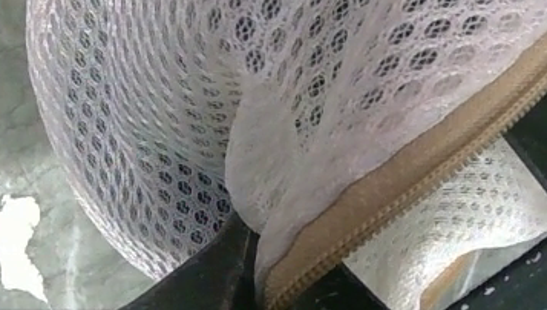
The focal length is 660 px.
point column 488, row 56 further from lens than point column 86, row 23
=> No
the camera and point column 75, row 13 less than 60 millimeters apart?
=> No
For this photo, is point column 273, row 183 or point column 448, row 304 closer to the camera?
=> point column 273, row 183
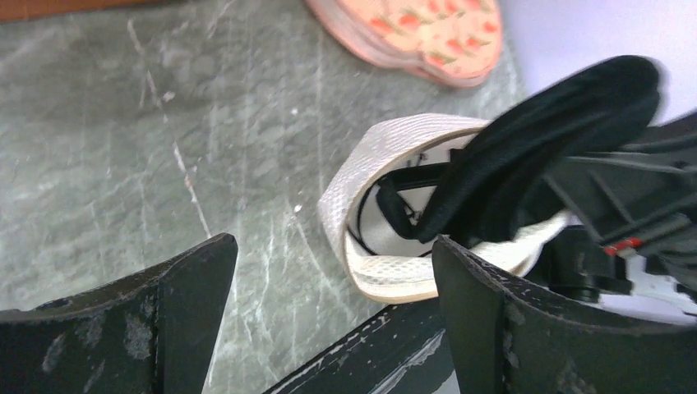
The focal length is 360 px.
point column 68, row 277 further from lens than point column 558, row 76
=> No
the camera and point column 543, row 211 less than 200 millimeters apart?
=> No
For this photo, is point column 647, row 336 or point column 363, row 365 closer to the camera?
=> point column 647, row 336
